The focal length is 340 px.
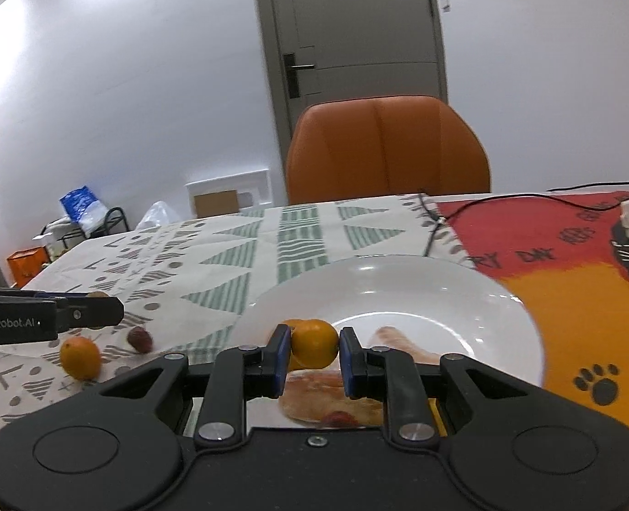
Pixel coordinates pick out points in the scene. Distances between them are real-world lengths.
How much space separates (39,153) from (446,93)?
2493mm

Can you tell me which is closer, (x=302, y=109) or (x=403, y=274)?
(x=403, y=274)

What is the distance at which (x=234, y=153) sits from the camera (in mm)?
1680

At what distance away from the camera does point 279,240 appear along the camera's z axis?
1.427ft

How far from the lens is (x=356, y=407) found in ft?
0.59

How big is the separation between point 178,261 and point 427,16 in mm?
1675

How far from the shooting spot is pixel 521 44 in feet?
2.55

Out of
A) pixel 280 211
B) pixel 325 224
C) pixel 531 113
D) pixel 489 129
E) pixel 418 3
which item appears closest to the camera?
pixel 325 224

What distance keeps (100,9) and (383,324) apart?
85.11 inches

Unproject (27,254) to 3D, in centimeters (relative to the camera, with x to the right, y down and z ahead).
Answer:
(-205.3, 0.4, 179.7)

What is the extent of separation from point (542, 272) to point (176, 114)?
5.815 feet

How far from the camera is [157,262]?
1.421 ft

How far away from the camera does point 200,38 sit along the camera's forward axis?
1.40 metres

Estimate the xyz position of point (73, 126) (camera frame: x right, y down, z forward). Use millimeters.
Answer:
(-1454, -769, 1575)

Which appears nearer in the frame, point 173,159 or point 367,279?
point 367,279

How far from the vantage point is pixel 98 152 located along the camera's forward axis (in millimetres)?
1656

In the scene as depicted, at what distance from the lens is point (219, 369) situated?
0.08 meters
